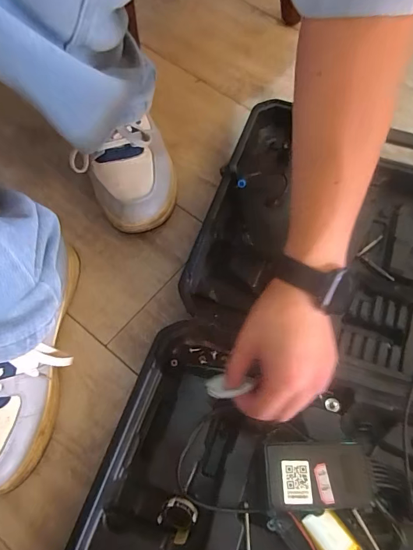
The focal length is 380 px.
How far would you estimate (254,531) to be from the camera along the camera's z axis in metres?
0.344

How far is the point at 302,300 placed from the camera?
0.313m

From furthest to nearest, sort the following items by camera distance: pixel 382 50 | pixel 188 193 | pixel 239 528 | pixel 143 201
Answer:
pixel 188 193 → pixel 143 201 → pixel 239 528 → pixel 382 50

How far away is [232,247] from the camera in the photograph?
465 millimetres

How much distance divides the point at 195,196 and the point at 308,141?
0.246 meters

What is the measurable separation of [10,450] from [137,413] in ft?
0.396

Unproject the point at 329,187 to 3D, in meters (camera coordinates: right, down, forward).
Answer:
(0.096, -0.068, 0.303)

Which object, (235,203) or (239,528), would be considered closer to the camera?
(239,528)

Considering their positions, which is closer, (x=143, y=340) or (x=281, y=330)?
(x=281, y=330)

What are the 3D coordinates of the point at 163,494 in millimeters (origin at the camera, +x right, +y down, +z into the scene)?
(-42, 218, 367)

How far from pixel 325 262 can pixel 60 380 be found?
1.019 ft

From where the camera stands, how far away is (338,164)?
297 mm

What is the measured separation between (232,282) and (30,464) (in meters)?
0.284

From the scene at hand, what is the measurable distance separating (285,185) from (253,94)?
0.231 metres

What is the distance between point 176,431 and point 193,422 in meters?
0.018

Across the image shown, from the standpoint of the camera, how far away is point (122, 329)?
456mm

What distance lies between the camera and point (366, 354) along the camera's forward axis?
1.337ft

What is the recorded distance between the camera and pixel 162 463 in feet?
1.181

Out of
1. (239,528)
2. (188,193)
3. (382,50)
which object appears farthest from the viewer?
(188,193)

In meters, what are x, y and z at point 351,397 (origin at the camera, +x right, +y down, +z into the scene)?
(0.152, 0.128, 0.385)

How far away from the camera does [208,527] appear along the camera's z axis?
33.7 centimetres

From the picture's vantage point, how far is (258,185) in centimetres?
47.7

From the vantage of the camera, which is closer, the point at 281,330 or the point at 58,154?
the point at 281,330
